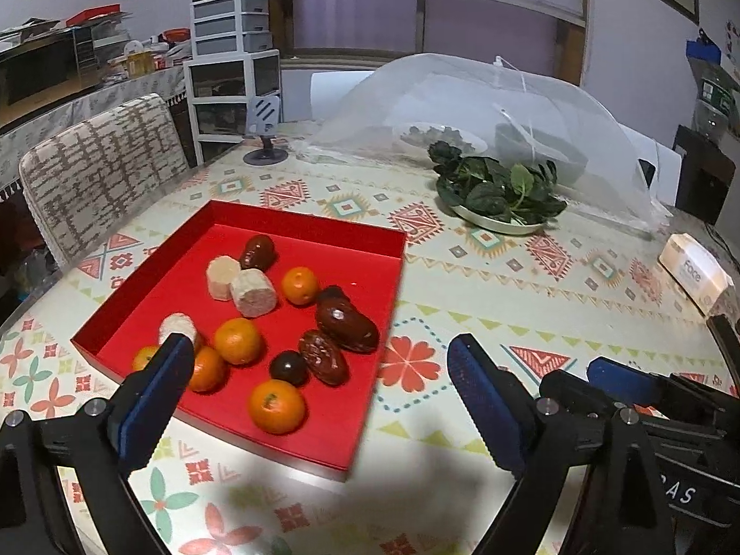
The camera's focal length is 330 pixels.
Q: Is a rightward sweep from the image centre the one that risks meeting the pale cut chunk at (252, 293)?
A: no
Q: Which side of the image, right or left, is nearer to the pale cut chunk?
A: left
